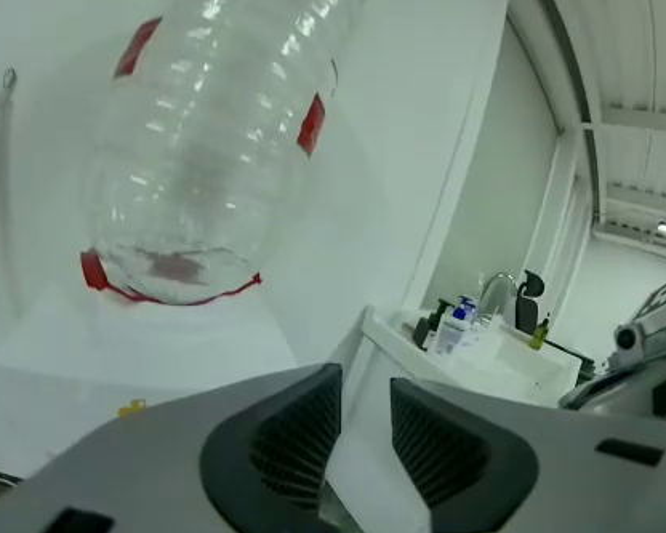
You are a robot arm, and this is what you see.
### please estimate depth for the point at 196,336
(in centimeters)
23

### Is the point at 377,71 further back in the scene than the point at 213,277?
yep

### How far does the point at 516,152 lie from the point of view of this shot in centimeters?
114

### If you measured from the camera, would the point at 586,256 or the point at 377,122 be closer?
point at 377,122

### How far does the camera sit from the point at 549,157 in centimeters?
153

### Estimate the distance that separates the point at 377,122 and the point at 586,256. (in centimeters)
545

